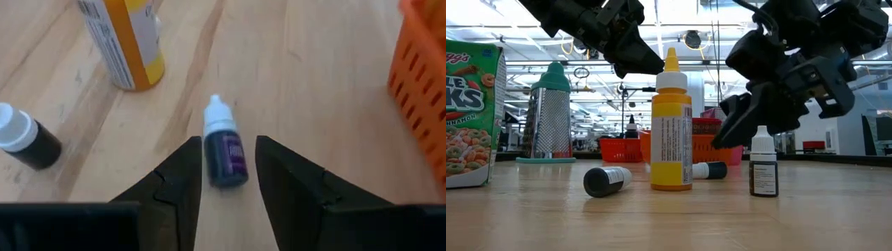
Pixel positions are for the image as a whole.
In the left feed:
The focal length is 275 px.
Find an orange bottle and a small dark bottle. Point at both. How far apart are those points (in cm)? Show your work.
Orange bottle: at (116, 18), depth ≈ 12.3 cm
Small dark bottle: at (224, 149), depth ≈ 13.2 cm
Offset across the image ≈ 7.8 cm
Depth offset = 13.2 − 12.3 = 0.9 cm
Straight-line distance = √(offset across the image² + depth offset²) = √(7.8² + 0.9²) = 7.9 cm
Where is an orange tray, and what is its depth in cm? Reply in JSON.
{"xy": [437, 81], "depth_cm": 11.7}
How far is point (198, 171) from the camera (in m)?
0.087
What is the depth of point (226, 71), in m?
0.174
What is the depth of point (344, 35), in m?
0.190
